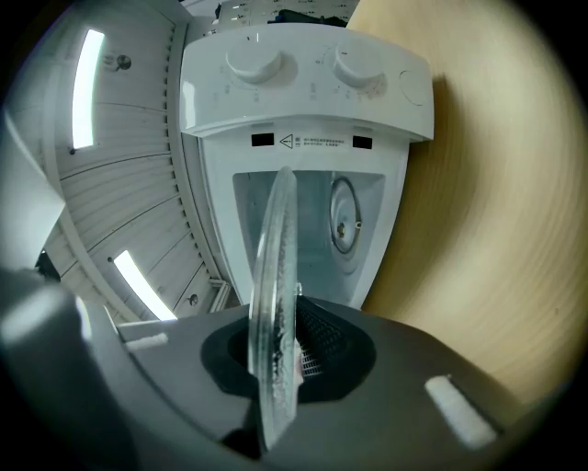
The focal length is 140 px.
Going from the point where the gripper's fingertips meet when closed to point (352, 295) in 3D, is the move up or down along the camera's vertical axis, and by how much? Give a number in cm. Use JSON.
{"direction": "down", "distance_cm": 6.7}

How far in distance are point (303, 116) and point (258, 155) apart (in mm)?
58

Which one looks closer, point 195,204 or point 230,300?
point 195,204

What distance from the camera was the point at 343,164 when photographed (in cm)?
13.1

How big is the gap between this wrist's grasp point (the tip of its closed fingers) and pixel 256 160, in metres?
0.129

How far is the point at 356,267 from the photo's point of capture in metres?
0.229

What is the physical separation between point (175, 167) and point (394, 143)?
9.232ft

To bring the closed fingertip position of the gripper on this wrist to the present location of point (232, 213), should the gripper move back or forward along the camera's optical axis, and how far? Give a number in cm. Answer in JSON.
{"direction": "forward", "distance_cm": 4.7}

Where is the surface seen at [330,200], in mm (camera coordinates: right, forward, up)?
(100, 377, 87)

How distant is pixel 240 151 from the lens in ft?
0.402

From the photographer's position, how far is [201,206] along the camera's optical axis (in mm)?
2324

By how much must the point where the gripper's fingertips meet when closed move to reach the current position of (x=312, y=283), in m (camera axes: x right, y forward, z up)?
(0.059, 0.270, -0.095)

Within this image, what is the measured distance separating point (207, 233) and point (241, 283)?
2.863 metres

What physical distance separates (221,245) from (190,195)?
2608mm

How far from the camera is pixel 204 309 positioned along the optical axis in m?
2.395

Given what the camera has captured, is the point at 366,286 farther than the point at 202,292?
No

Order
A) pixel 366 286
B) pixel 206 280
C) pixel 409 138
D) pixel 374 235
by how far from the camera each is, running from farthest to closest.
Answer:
pixel 206 280, pixel 366 286, pixel 374 235, pixel 409 138

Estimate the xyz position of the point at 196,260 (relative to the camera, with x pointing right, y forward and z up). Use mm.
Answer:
(-1961, 2420, -594)

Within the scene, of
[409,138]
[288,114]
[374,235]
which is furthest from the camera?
[374,235]

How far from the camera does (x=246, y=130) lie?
113 millimetres

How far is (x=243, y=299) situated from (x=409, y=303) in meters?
0.258

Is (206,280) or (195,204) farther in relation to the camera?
(206,280)

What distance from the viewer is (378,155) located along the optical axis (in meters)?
0.126

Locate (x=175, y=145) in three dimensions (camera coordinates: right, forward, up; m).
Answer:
(-1.898, 1.601, 1.358)

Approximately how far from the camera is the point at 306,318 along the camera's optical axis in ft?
0.281

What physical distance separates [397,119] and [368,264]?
186mm

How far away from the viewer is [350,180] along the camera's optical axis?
239 mm
